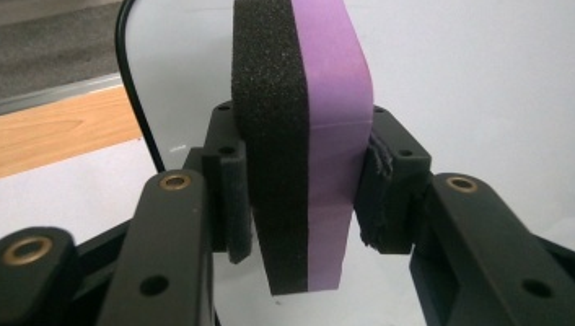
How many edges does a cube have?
12 edges
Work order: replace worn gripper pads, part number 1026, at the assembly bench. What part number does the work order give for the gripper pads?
The part number is 1026.
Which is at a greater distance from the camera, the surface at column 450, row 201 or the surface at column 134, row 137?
the surface at column 134, row 137
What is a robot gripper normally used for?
Grasping and holding objects
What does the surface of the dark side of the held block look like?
It looks grainy and speckled, like foam.
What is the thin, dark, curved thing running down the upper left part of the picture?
A black cable or cord
